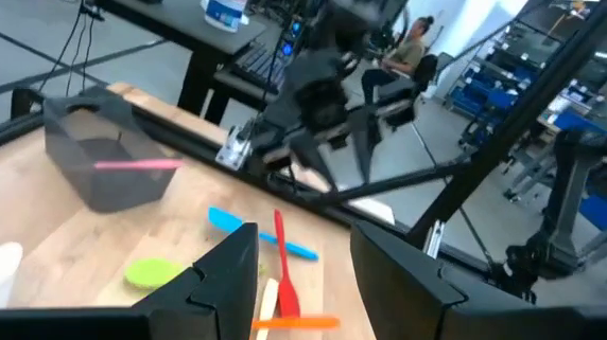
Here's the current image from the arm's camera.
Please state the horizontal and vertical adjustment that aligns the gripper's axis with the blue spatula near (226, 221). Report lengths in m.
Shift 0.080 m left and 0.201 m down.

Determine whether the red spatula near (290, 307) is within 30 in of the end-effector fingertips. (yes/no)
yes

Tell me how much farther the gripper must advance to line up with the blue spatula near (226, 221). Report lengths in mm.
Approx. 385 mm.

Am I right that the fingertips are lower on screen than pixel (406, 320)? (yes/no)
No.

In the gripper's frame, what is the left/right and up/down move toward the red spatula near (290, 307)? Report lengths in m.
Move 0.017 m right and 0.286 m down.

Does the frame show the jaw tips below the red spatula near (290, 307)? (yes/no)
No.

